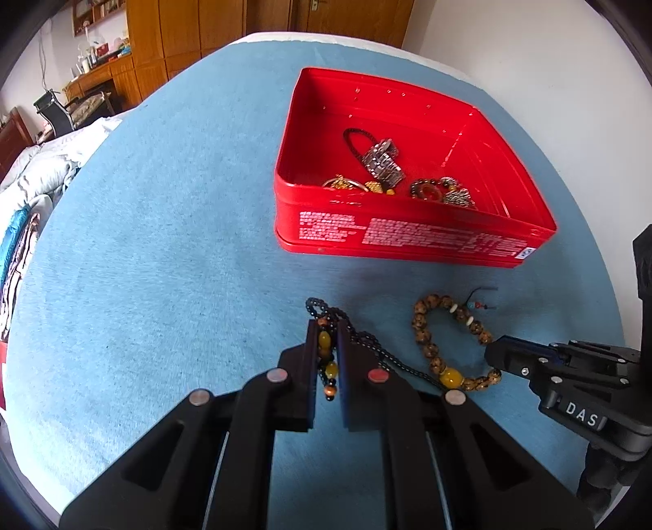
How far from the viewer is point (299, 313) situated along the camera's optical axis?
0.520ft

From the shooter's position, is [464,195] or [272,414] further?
[464,195]

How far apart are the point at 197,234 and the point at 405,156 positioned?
0.229 meters

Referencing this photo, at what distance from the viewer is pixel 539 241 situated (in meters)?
0.157

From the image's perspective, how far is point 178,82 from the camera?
0.335 metres

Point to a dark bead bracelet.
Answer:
(431, 190)

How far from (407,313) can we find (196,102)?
401 mm

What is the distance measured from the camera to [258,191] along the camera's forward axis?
20.3cm

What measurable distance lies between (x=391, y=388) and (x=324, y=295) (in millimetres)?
103

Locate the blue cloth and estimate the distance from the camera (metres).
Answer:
[162, 244], 0.169 metres

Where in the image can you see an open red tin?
(407, 233)

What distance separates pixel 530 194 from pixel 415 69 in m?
0.577

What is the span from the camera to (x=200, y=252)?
0.559ft

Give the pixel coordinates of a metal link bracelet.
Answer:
[381,159]

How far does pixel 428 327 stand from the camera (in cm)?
16.3

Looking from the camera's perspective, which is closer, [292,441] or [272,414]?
[272,414]

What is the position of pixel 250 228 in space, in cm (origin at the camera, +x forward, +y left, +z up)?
(18.5, 5.8, 3.0)

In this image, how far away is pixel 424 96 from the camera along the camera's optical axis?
24.8 centimetres

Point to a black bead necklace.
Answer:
(368, 339)

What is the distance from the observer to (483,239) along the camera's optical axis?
159mm

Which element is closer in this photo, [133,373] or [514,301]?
[133,373]

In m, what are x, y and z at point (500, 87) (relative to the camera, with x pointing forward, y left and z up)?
(0.577, -0.659, 0.678)
